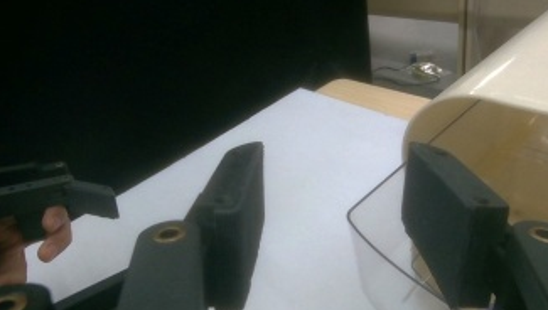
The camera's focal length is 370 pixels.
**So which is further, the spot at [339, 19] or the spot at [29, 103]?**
I think the spot at [339, 19].

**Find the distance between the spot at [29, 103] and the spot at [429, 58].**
My estimate is 1.88 m.

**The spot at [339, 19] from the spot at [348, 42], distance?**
0.10 m or so.

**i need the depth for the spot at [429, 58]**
1.99 m, roughly.

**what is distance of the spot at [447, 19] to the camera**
Estimated at 1.70 m.

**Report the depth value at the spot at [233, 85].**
Maybe 1.11 m.

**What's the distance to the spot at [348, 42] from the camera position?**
Somewhere near 1.36 m.

